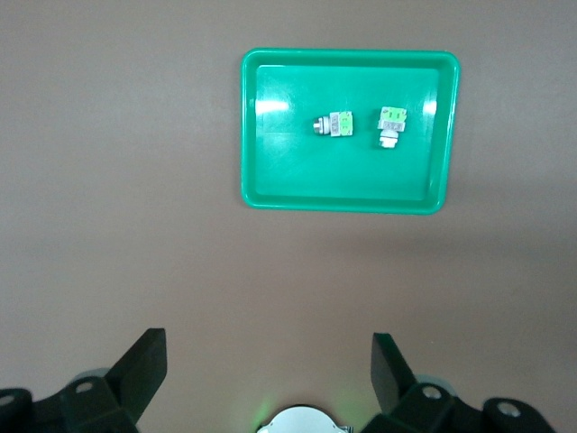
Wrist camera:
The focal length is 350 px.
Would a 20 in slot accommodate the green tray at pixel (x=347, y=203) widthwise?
Yes.

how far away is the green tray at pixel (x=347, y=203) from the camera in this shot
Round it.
24 in.

